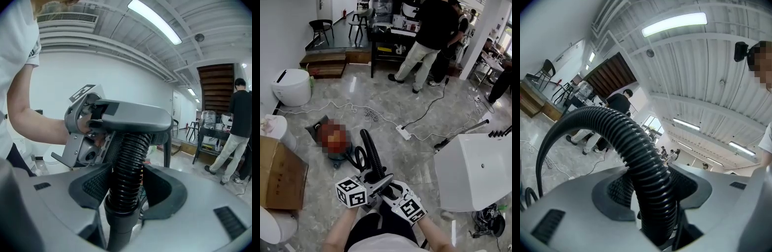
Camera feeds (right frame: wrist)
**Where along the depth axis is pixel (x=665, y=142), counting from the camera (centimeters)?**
561.1 centimeters.

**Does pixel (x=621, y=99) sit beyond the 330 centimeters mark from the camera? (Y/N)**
N.

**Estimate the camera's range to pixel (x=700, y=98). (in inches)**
71.9 inches.

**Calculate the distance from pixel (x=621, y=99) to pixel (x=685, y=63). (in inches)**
66.0 inches.

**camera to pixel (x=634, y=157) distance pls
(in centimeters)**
7.3 centimeters.

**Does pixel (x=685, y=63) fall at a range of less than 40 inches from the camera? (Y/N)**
N.

